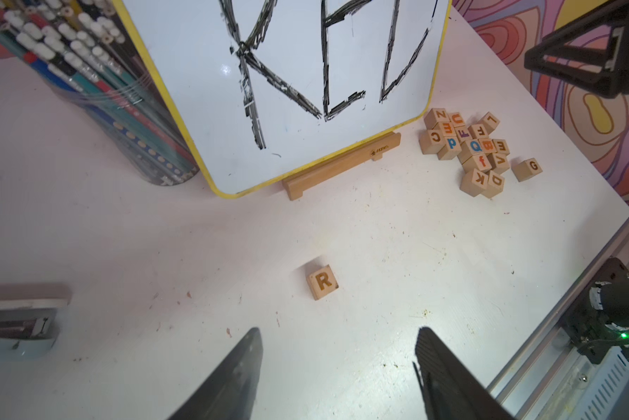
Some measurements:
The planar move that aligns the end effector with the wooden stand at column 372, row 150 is 4.9 cm right and 0.2 cm up.
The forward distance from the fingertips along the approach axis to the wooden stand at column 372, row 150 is 27.7 cm.
